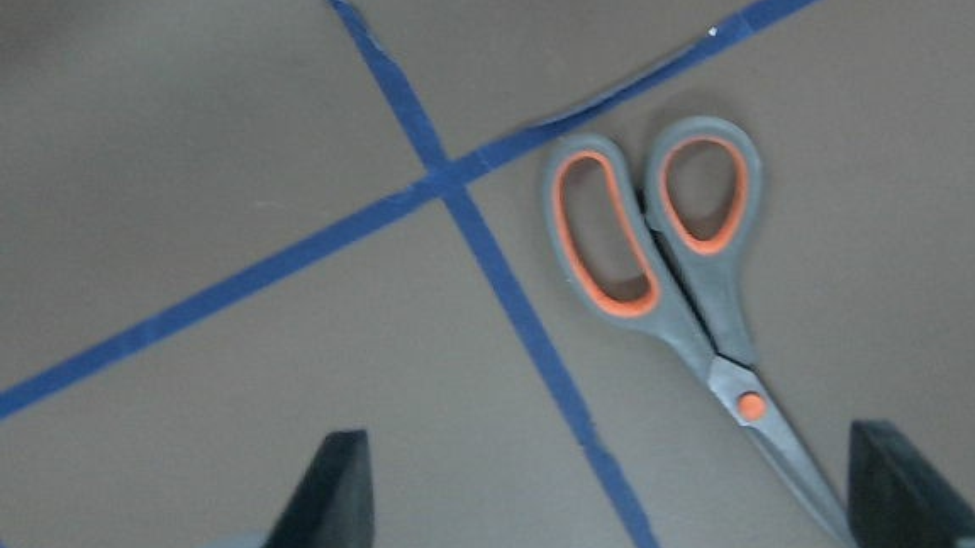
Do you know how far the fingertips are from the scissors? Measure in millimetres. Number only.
130
